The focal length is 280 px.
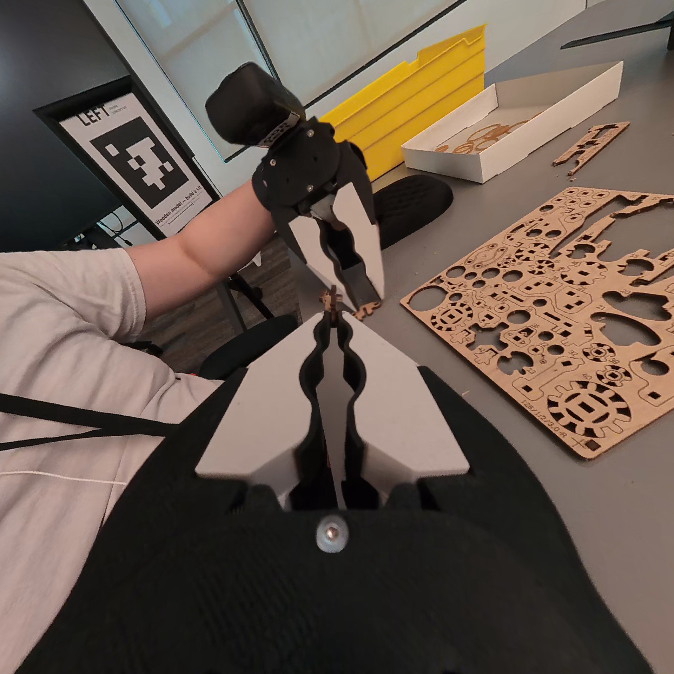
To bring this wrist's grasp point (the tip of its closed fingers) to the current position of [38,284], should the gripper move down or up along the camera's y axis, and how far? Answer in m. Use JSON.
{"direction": "up", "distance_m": 0.043}

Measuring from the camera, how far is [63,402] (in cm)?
25.6

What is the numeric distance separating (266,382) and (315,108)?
296.8cm

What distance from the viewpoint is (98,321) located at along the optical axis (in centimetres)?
34.2

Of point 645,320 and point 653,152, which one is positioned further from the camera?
point 653,152

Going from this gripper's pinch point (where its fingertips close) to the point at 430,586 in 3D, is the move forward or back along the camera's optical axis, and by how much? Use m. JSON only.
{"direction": "back", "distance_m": 0.109}

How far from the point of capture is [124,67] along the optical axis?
3.228 ft

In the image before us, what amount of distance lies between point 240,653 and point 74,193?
168.4 cm

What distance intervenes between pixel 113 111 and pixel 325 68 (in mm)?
2364

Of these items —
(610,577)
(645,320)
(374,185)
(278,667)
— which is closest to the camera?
(278,667)

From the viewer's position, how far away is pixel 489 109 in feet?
1.456

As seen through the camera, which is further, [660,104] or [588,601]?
[660,104]

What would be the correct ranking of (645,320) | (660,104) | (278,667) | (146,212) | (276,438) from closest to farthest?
(278,667) → (276,438) → (645,320) → (660,104) → (146,212)

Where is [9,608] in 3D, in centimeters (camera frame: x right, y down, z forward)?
(-20.3, 16.8, 17.5)

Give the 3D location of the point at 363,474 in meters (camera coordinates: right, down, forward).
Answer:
(0.007, 0.036, 0.074)

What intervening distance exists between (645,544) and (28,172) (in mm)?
1796

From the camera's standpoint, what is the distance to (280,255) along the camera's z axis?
8.257 ft

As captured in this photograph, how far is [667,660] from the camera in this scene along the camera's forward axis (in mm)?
88

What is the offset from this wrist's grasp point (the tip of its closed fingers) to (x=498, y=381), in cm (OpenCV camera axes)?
(9.5, 3.9, 1.1)

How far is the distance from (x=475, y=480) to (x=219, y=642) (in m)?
0.053

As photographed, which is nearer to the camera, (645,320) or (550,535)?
(550,535)

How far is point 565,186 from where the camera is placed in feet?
0.833

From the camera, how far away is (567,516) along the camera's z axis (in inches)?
4.69

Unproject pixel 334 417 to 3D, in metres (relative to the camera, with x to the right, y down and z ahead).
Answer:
(-0.002, 0.059, 0.207)

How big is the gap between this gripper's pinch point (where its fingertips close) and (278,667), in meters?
0.129

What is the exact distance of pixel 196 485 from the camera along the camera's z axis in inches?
2.43

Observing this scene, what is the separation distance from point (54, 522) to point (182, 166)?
0.814 m
